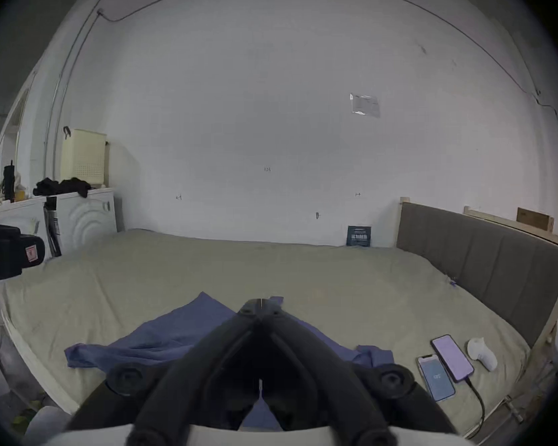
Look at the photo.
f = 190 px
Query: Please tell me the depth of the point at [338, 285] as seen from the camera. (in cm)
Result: 67.8 centimeters
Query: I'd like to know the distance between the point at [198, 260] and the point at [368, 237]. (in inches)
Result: 43.0 inches
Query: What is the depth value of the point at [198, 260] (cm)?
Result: 83.3 centimeters
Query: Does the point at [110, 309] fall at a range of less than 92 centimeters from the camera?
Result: Yep
